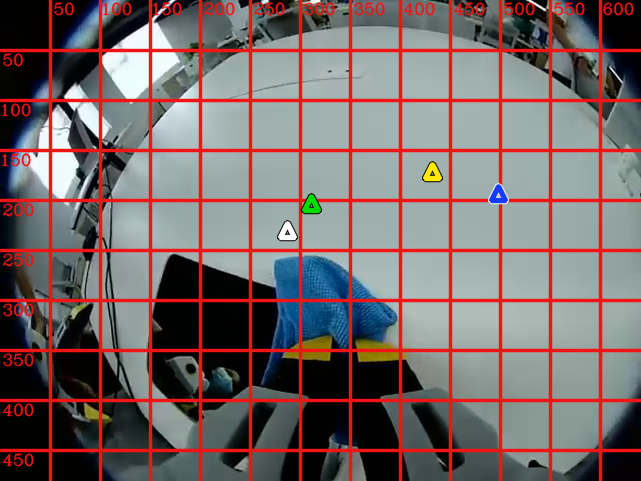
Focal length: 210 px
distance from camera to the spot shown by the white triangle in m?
Approximately 0.173 metres.
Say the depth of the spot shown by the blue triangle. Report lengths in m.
That's 0.151 metres.
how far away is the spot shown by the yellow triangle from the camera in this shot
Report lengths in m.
Maybe 0.172 metres.
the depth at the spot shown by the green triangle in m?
Its depth is about 0.179 metres.
